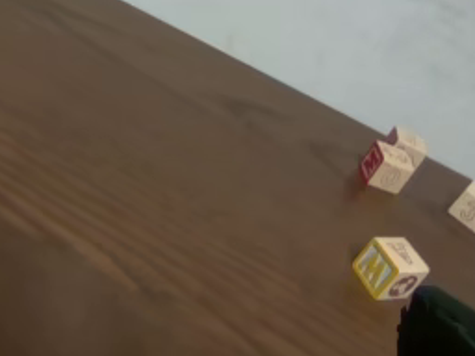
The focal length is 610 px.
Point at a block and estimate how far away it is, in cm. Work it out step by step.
Pixel: (390, 267)
Edges: (368, 289), (410, 247)
Size in the image = √((410 − 368)² + (289 − 247)²) = 59 px
Physical size ≈ 4.0 cm
Depth = focal length × physical size ÷ size in the image = 610 × 4.0 ÷ 59 = 41.4 cm
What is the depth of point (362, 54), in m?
0.596
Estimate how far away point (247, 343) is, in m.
0.327
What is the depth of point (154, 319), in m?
0.317
